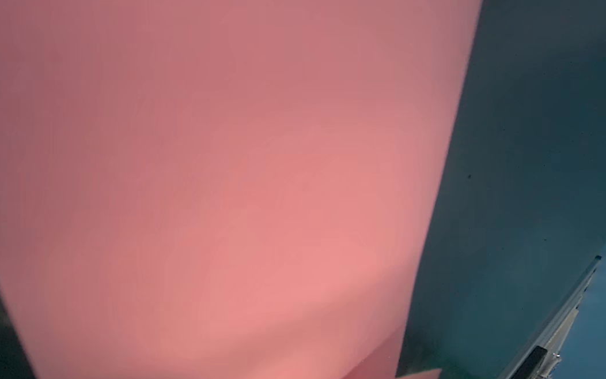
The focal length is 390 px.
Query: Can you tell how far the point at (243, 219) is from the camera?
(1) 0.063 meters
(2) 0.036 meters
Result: 1
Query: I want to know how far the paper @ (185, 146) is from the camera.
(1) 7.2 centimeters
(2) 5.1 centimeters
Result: 2
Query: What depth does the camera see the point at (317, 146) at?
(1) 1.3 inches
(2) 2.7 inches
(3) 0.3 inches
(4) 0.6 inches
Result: 2
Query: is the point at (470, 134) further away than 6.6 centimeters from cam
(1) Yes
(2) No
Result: 1
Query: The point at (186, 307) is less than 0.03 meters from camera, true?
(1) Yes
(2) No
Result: 2
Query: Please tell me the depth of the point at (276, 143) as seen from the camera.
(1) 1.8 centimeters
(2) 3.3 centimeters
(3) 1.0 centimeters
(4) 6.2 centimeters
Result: 4
